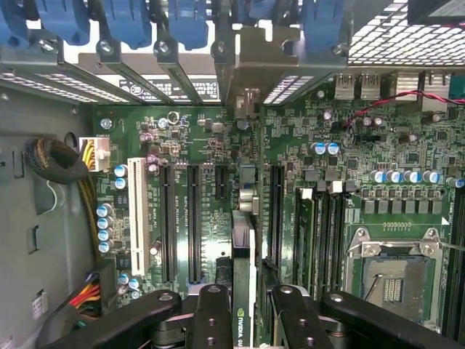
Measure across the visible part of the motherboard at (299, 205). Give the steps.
Physical size ≈ 27.4 cm
Edge pixels: (98, 190), (452, 218)
Apparent size = √((452 - 98)² + (218 - 190)²) = 355 px
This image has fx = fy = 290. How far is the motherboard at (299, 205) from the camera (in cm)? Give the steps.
Depth = focal length × physical size / apparent size = 290 × 27.4 / 355 = 22.4 cm
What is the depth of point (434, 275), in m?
0.23
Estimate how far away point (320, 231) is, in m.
0.22
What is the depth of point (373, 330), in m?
0.09
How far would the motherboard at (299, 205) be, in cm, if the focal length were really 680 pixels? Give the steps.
Depth = focal length × physical size / apparent size = 680 × 27.4 / 355 = 52.5 cm
